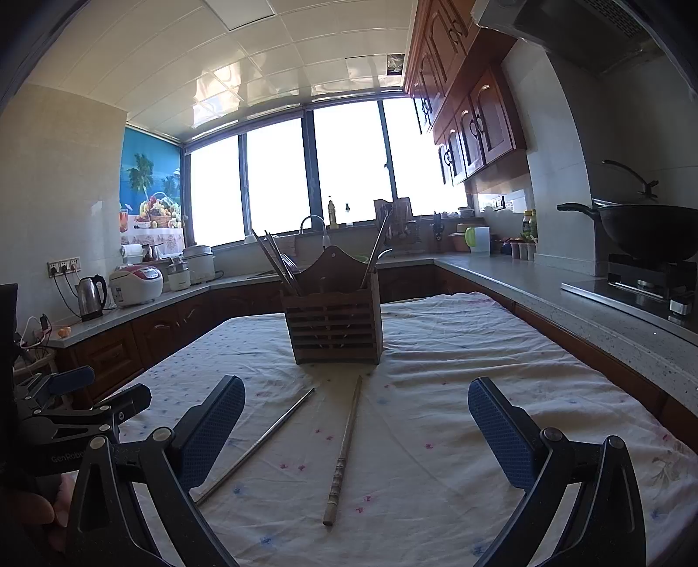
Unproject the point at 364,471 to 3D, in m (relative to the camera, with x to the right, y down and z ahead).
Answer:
(0.008, 0.146, 0.195)

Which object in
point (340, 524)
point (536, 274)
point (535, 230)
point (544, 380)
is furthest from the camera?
point (535, 230)

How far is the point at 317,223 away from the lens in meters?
2.13

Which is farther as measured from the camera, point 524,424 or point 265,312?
point 265,312

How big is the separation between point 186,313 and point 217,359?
1125 millimetres

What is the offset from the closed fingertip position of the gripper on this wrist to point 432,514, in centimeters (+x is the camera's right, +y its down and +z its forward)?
(5.4, 11.5, 0.9)

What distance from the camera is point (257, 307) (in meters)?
1.60

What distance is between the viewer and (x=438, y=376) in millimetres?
338

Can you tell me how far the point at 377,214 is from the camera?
1.85m

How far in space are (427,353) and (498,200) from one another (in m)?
1.62

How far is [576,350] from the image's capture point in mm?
307

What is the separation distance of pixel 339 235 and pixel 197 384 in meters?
1.75

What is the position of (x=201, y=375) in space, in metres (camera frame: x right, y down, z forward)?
(-0.269, 0.133, 0.404)

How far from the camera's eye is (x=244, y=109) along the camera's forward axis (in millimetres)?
1869

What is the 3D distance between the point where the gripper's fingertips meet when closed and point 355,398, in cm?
20.3

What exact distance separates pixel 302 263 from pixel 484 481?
6.597 feet

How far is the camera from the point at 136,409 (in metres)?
0.12

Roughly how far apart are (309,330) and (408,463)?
0.27 meters

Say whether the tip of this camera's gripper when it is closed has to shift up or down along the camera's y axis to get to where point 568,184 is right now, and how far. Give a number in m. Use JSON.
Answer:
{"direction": "up", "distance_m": 0.396}

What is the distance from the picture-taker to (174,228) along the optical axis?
6.717 feet

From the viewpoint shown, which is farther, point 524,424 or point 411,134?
point 411,134

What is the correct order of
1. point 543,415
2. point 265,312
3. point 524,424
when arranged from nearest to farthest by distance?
point 524,424, point 543,415, point 265,312

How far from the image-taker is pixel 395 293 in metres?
1.51

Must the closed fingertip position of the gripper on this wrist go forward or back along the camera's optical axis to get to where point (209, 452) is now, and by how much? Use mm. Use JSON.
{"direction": "back", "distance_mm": 59}

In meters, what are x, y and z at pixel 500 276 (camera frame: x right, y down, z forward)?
(0.421, -0.067, 0.697)

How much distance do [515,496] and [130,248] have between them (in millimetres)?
2188

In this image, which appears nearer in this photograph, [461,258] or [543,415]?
[543,415]
